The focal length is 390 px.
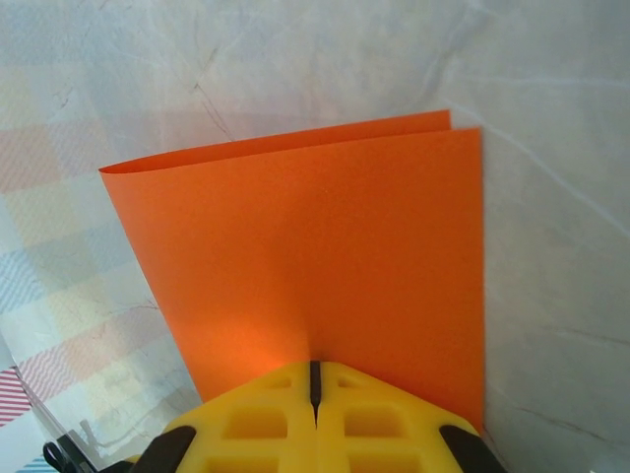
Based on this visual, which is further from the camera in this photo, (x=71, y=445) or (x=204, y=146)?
(x=71, y=445)

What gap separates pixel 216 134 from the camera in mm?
89

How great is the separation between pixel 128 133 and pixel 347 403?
0.10 meters

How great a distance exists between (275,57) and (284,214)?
0.094 feet

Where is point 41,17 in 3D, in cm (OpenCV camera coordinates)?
(-8.7, -7.1, 12.4)

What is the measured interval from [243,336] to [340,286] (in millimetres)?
39

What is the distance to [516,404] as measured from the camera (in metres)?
0.06

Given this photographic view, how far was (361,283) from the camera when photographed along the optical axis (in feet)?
0.24

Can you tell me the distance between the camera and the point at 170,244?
10.2 cm

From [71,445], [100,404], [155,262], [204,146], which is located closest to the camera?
[204,146]

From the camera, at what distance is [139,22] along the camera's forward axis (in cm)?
9.2

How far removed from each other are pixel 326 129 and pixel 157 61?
0.05 metres

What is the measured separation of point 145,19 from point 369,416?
10.0cm

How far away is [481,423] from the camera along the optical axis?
0.07m

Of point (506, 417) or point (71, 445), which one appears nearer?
point (506, 417)

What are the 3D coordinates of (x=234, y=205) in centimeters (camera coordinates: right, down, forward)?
(-1.6, -0.7, 8.3)

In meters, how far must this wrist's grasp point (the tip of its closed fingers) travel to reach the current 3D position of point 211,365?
0.04

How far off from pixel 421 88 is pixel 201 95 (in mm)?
53

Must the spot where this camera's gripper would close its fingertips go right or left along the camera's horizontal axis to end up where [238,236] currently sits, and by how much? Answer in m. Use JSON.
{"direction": "left", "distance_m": 0.017}

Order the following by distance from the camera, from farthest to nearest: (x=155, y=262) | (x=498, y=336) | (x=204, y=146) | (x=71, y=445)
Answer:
(x=71, y=445), (x=155, y=262), (x=204, y=146), (x=498, y=336)

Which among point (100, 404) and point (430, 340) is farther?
point (100, 404)

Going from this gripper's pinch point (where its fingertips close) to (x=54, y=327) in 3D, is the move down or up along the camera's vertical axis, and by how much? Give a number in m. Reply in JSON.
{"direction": "down", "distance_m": 0.032}

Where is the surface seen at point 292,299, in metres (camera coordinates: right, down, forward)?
(-0.004, 0.013, 0.085)

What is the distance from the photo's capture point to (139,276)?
0.15m

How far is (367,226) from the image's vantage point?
2.61 inches

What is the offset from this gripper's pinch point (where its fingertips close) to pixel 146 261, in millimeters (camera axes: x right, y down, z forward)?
(-50, -28, 20)

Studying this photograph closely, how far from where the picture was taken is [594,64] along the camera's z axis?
0.04 meters
